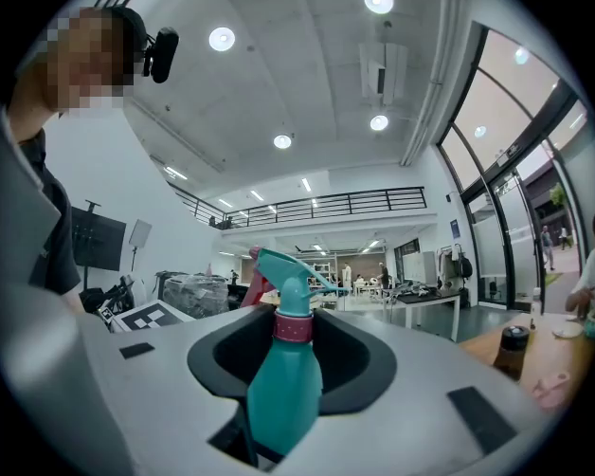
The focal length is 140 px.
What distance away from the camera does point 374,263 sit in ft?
20.301

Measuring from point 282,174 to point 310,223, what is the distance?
6.885 feet

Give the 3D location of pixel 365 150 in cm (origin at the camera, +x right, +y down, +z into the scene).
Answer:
(230.5, -297.6, 415.3)

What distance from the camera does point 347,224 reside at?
12.822 feet

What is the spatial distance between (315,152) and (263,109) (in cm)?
213.5

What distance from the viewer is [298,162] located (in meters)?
4.614

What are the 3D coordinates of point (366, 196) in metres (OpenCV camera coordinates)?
(2.145, -1.286, 4.132)

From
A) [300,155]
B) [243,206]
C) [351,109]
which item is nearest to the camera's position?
[351,109]

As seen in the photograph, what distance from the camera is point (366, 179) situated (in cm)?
429.4

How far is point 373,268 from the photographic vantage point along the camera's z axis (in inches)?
242.56

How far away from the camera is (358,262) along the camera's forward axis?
641.0 centimetres

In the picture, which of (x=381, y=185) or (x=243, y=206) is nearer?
(x=381, y=185)

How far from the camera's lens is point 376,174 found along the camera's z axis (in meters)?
4.221

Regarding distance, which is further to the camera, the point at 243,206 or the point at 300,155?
the point at 243,206

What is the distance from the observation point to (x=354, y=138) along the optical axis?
4.089 metres

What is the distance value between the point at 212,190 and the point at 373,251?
7786 mm

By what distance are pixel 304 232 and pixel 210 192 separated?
4.584m

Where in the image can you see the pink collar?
(293,326)
